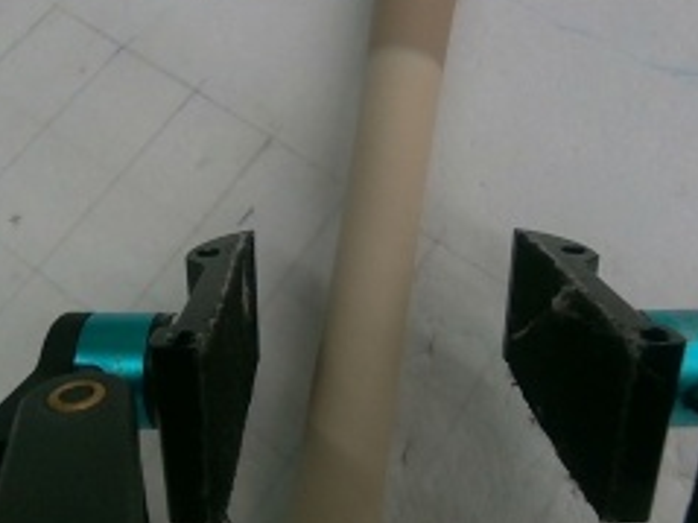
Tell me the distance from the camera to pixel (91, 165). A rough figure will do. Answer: 123 millimetres
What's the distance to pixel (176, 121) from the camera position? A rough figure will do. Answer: 127 millimetres
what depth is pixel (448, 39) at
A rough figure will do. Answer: 135 millimetres
